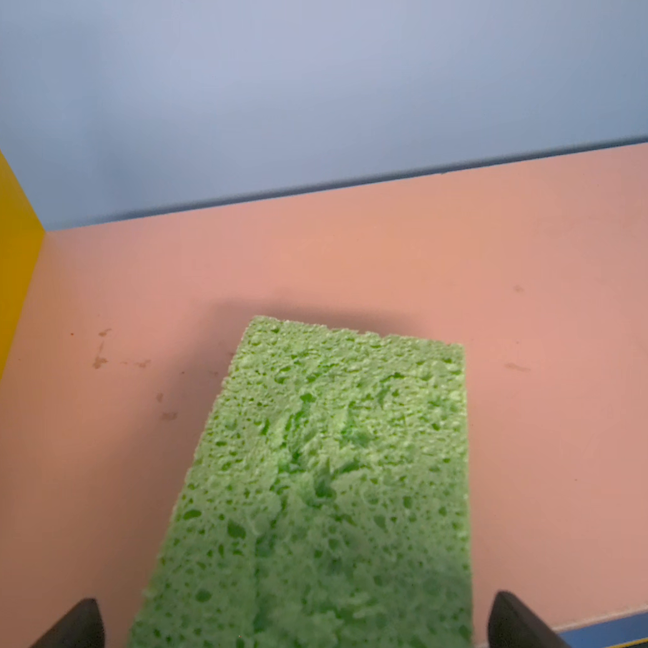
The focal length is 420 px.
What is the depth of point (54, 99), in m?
0.267
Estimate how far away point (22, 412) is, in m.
0.148
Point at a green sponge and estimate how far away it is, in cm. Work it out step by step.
Pixel: (324, 530)
Endpoints: (173, 512), (467, 512)
Size in pixels = 467 - 173 = 294 px
True size: about 6.6 cm
Depth = focal length * true size / size in pixels = 420 * 6.6 / 294 = 9.4 cm
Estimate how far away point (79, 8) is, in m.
0.235
